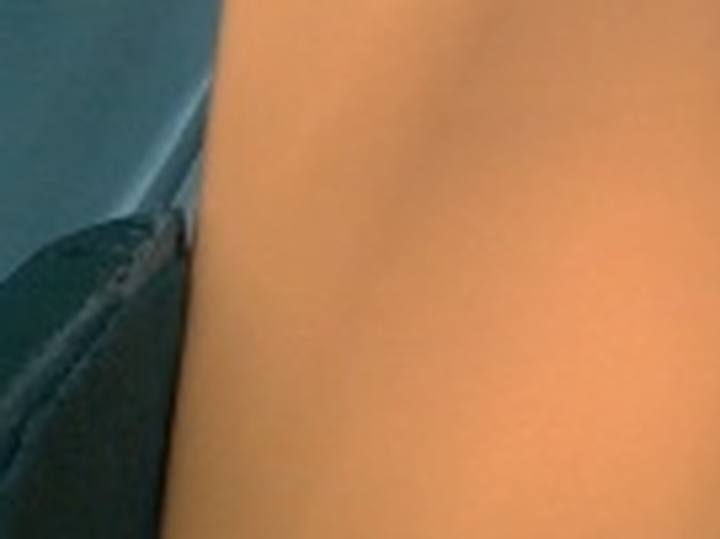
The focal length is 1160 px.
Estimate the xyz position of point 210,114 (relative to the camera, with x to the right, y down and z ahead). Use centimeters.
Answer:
(-1.1, -1.2, 9.2)

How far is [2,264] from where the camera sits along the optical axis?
0.171 m

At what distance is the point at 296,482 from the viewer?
79 millimetres

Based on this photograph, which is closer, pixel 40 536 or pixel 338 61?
pixel 40 536

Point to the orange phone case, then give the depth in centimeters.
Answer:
(632, 312), 8.2 centimeters

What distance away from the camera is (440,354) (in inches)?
3.22

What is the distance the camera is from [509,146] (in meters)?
0.088

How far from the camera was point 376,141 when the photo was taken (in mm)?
89

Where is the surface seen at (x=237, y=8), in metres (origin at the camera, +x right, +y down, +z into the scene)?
(-0.010, -0.021, 0.096)

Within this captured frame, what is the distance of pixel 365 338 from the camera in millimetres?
83

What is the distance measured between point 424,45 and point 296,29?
10mm

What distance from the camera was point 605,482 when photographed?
0.077 metres

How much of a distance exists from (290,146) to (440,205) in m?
0.013

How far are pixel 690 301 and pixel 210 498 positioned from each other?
1.42 inches

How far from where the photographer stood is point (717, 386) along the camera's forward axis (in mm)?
79
